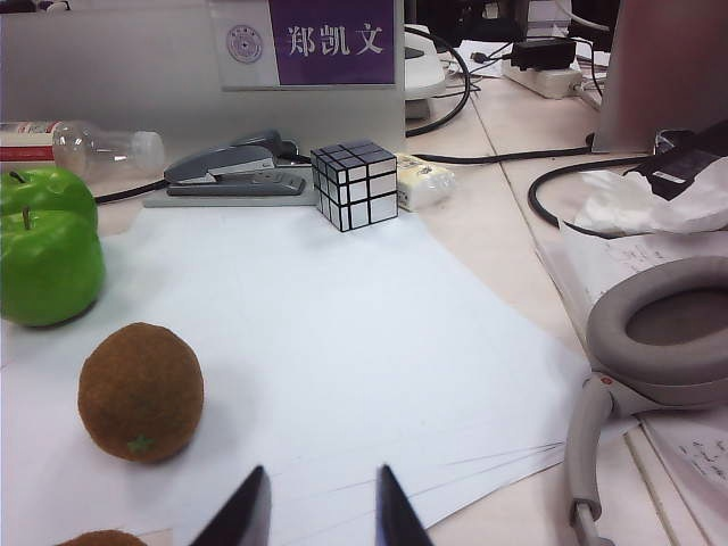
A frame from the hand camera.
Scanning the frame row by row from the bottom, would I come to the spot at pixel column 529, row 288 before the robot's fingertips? No.
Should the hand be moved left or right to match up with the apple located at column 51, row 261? Should be left.
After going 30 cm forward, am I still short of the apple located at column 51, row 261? no
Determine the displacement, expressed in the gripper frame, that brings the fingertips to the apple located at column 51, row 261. Shift 19.8 cm left, 8.5 cm down and 21.8 cm forward.
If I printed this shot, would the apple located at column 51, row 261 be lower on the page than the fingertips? No.
